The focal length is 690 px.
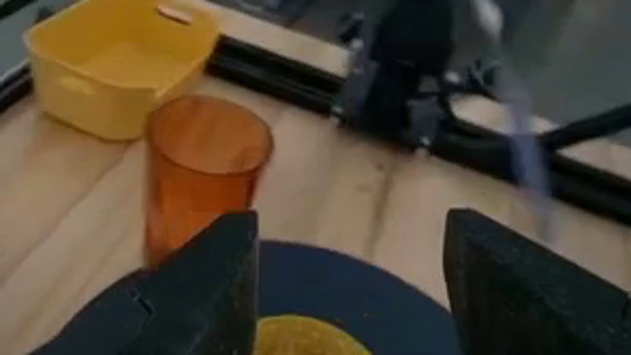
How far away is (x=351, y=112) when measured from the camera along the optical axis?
2.695 feet

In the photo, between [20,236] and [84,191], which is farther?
[84,191]

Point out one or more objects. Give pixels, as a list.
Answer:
- spoon (520,131)

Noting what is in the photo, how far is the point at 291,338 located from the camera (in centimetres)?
50.7

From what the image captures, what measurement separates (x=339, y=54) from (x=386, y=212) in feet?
1.023

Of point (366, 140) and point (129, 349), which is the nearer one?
point (129, 349)

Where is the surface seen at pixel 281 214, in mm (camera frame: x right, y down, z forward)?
(-34, 35, 681)

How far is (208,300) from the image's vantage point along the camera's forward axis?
0.245ft

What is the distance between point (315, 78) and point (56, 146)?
34.1 cm

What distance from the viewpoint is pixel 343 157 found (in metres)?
0.783

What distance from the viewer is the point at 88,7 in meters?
0.754

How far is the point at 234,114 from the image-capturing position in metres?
0.514

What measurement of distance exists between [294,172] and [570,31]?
3380 millimetres

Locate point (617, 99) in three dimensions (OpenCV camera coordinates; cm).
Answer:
(138.0, -36.1, 317.6)

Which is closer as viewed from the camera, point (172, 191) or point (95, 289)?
point (172, 191)

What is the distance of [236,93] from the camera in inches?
32.88

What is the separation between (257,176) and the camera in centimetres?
48.3

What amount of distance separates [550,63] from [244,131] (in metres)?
3.087
